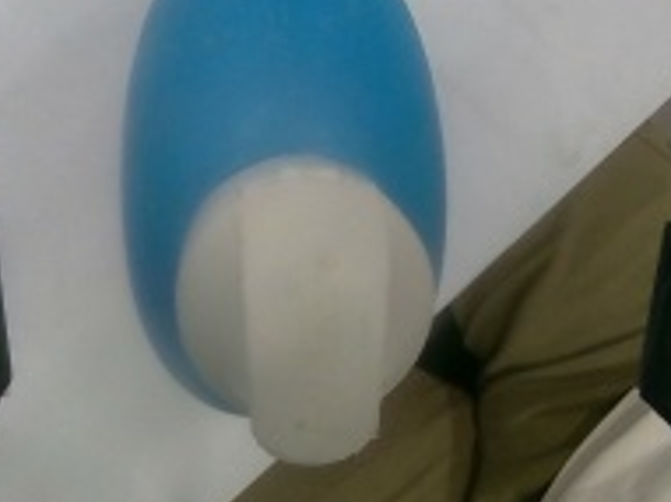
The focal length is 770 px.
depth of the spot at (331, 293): 3.5in
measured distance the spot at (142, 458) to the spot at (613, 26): 9.8in
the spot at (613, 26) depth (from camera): 11.4in
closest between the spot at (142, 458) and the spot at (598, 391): the spot at (142, 458)
